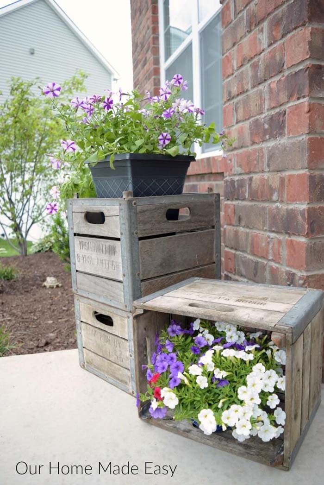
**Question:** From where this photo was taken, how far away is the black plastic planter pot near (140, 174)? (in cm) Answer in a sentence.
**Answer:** In camera coordinates, the black plastic planter pot near (140, 174) has a depth of 183.9 cm.

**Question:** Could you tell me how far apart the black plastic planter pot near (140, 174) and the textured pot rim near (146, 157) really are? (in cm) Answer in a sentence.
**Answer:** As the crow flies, the black plastic planter pot near (140, 174) to the textured pot rim near (146, 157) is 5.5 cm.

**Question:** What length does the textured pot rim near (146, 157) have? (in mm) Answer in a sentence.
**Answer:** Judging from the image, the textured pot rim near (146, 157) is about 322 mm long.

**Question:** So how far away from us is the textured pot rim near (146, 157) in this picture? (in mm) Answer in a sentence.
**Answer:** The distance from the camera to the textured pot rim near (146, 157) is 1819 mm.

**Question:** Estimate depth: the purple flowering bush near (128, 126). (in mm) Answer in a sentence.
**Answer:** The distance between the lens and the purple flowering bush near (128, 126) is 1888 mm.

